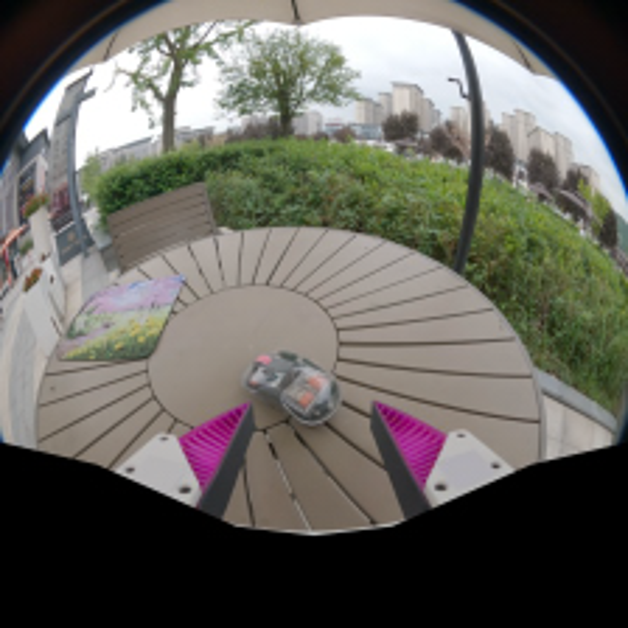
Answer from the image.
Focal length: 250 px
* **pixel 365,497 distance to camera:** 0.5 ft
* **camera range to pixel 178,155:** 8.2 ft
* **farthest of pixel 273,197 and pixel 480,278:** pixel 273,197
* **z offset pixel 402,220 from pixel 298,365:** 4.4 ft
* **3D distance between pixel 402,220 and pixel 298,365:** 5.4 ft
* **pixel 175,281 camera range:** 1.4 ft
